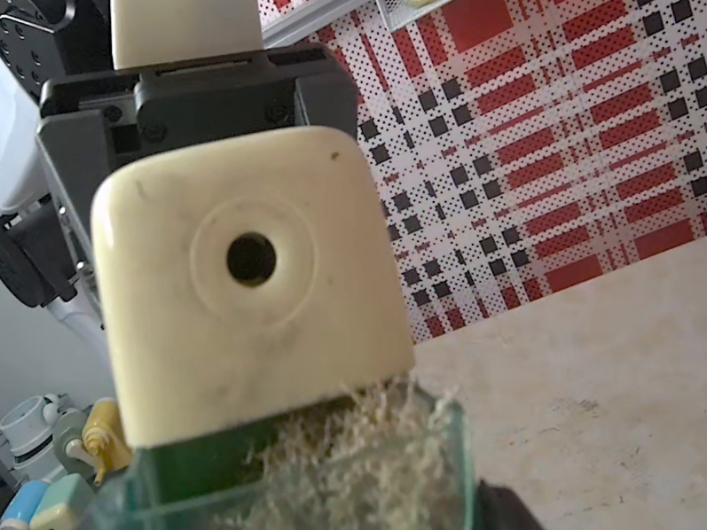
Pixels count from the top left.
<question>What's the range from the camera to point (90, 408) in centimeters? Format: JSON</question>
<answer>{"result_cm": 94.5}</answer>
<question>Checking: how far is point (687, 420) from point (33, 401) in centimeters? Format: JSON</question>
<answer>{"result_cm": 88.0}</answer>
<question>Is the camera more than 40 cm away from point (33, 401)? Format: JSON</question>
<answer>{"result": true}</answer>
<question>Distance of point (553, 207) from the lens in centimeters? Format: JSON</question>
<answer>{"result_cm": 79.2}</answer>
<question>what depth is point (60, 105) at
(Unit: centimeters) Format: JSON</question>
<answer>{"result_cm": 18.2}</answer>
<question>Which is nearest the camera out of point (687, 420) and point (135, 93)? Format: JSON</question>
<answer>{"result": "point (135, 93)"}</answer>
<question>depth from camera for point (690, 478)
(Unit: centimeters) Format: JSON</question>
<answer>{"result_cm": 52.5}</answer>
